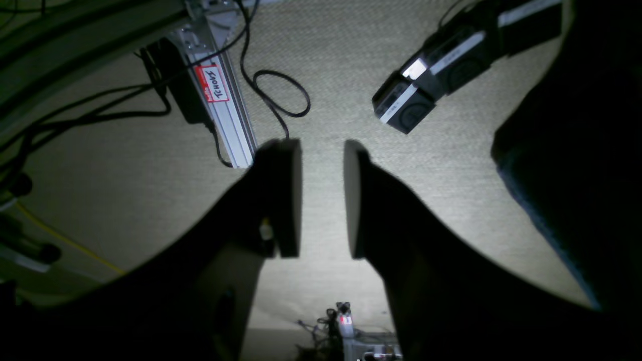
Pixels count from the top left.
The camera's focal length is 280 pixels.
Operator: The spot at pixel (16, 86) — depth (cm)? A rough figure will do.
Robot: I'd say 23 centimetres.
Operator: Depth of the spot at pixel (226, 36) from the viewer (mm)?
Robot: That's 519 millimetres.
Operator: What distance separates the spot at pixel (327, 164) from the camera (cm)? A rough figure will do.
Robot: About 79 centimetres from the camera.
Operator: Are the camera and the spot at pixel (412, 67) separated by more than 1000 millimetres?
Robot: no
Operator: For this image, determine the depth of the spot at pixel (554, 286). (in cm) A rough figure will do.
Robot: Roughly 116 centimetres.
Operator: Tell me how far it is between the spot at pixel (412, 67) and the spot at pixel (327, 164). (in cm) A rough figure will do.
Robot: Best guess: 34 centimetres.
